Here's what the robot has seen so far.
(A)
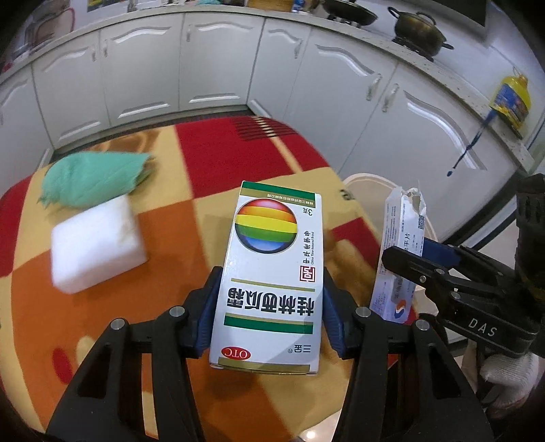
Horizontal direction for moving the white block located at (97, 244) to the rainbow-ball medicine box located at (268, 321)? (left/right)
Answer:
right
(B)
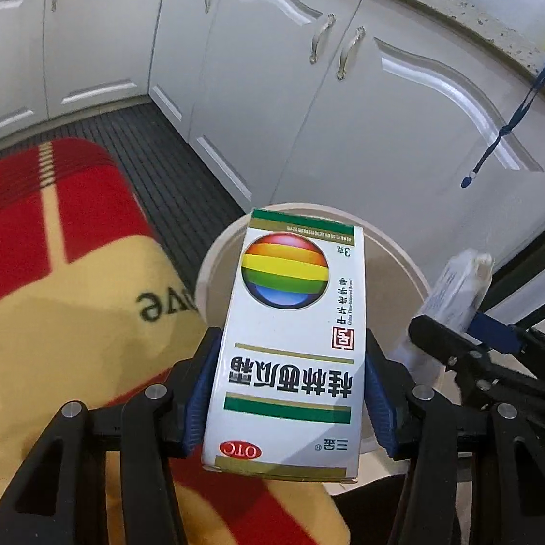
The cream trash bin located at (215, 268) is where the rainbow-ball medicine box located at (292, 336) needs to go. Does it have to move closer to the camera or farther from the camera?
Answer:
farther
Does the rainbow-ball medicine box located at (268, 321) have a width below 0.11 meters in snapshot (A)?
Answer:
Yes.
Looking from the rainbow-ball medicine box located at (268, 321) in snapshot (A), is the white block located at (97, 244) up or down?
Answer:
up
